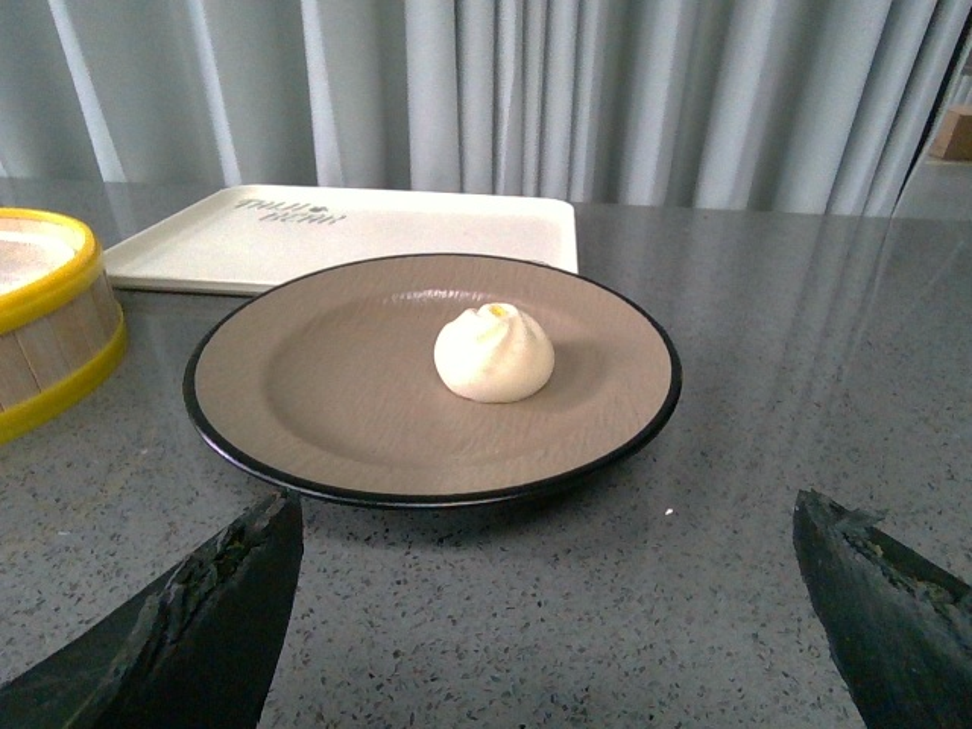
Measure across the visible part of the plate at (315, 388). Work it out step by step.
Actual size ≈ 21.1 cm
Opposite edges: (184, 380), (679, 380)
Size in pixels = 679 - 184 = 495 px
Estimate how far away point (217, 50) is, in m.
0.633
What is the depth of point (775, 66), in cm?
61.3
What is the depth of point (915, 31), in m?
0.562
